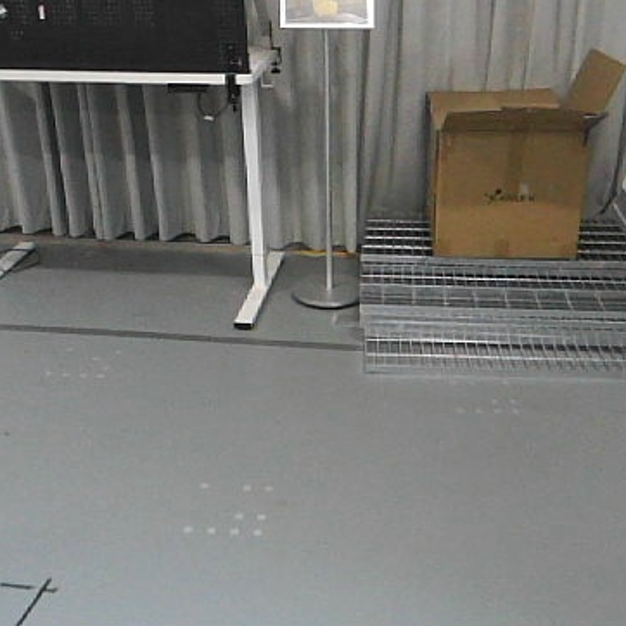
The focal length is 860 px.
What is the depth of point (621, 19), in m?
3.11
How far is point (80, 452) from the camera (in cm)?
229.2
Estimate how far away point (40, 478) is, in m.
2.18
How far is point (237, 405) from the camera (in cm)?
248.2
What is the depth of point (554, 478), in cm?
215.4
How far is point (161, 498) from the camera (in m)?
2.15
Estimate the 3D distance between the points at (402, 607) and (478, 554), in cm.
23.3
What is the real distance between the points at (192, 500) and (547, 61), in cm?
210.0
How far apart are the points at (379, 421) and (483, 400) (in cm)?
31.1
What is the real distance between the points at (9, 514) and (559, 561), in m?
1.31
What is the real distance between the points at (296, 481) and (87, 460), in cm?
57.6
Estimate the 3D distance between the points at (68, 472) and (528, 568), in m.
1.19
